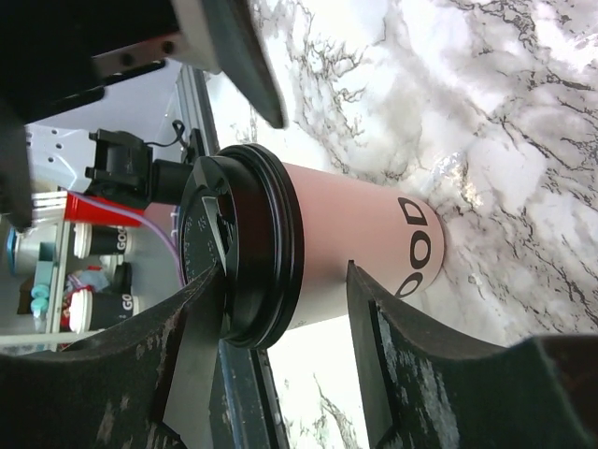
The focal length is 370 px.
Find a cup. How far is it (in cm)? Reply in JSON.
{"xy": [285, 226], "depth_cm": 13.2}
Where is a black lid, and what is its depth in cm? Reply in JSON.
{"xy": [239, 206], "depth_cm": 13.1}
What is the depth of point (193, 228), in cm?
16.8
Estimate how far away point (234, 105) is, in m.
0.470
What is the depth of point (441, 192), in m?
0.208
